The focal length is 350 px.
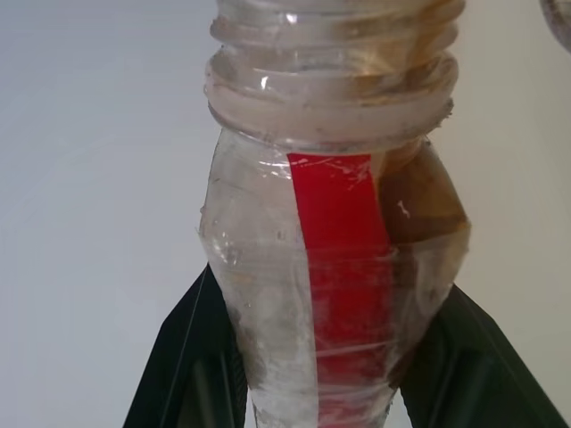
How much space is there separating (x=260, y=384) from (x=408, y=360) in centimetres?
3.1

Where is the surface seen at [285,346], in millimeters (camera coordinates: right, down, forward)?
(0, 24, 63)

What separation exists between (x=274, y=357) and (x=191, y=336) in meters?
0.016

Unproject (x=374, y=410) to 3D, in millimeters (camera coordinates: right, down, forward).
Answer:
(18, 41, 73)

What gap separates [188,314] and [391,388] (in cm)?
4.4

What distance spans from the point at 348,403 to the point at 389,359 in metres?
0.013

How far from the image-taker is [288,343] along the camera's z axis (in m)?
0.063

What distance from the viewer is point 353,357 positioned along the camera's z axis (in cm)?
6.3

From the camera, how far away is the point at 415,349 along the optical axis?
0.070m

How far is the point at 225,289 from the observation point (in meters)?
0.068

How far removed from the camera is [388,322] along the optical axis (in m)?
0.062

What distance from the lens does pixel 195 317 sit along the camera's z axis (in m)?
0.066

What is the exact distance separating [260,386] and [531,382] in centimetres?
5.0

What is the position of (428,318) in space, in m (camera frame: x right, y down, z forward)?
(0.027, 0.020, 0.067)

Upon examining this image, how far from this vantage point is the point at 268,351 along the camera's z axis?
0.065 meters

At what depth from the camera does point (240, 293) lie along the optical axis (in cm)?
6.6

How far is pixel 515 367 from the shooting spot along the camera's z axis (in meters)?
0.062
